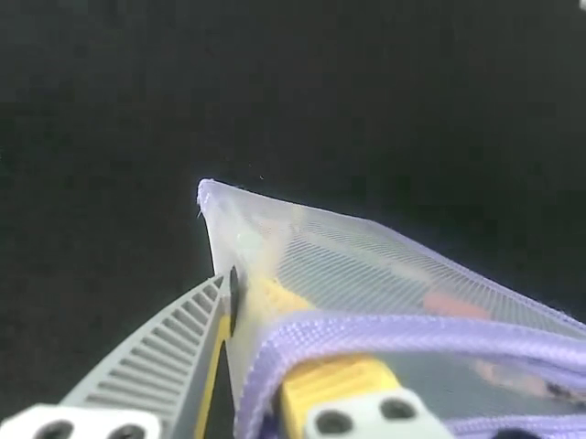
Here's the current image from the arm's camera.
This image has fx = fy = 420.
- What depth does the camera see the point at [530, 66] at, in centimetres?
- about 34.5 centimetres
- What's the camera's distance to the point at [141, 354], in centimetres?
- about 9.3 centimetres
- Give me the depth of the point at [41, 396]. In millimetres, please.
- about 275 millimetres
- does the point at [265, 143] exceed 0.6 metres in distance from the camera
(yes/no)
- no
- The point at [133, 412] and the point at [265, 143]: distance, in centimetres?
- about 24.9 centimetres
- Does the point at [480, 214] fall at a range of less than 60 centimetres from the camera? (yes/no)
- yes
